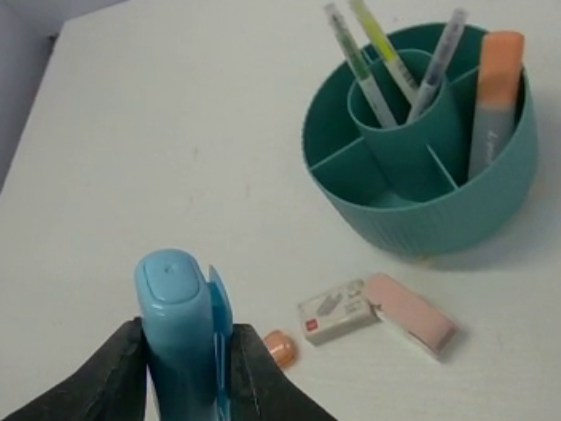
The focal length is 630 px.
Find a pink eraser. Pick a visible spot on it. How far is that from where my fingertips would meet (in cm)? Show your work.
Where the fingertips would meet: pixel (186, 342), depth: about 14.9 cm
Pink eraser: pixel (408, 314), depth: about 41.6 cm
Forward = object depth - fingertip depth = 41.6 - 14.9 = 26.7 cm
Right of the fingertips: about 13.7 cm
Down from the fingertips: about 1.6 cm
Total distance = sqrt(forward^2 + right^2 + down^2) = sqrt(26.7^2 + 13.7^2 + 1.6^2) = 30.1 cm
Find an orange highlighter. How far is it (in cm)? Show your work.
Pixel: (496, 83)
Edges: (476, 102), (515, 107)
Size in the image = sqrt((515 - 476)^2 + (107 - 102)^2) = 39 px
Physical size: about 2.3 cm
Depth = focal length * physical size / size in the image = 630 * 2.3 / 39 = 37.2 cm
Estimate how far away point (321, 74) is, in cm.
59.3
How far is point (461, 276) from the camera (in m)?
0.443
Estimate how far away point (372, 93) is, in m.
0.409
